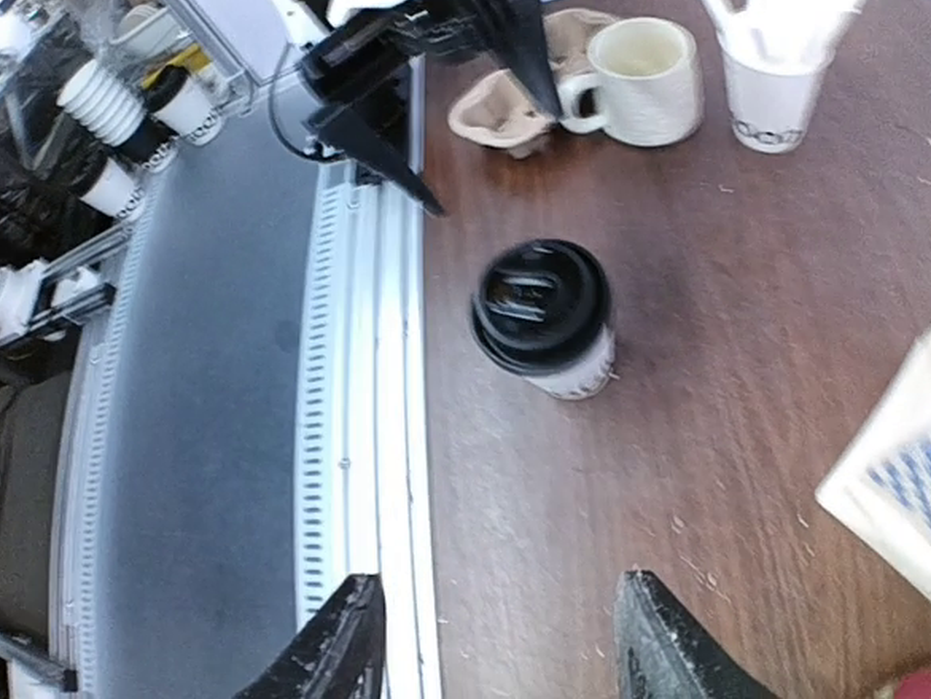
Query: Please estimate the fingertips' distance from the black lid at (x=541, y=300). Round it.
Result: I estimate 9 inches.
Query: Compute the left/right, up/down and forward/back components of the move to the cup at (x=645, y=82), in the hand frame. Round it.
Result: The cup at (x=645, y=82) is 5 inches right, 4 inches up and 15 inches forward.
Query: Is the fingertip distance to the paper bag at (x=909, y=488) shorter than 7.2 inches?
Result: nope
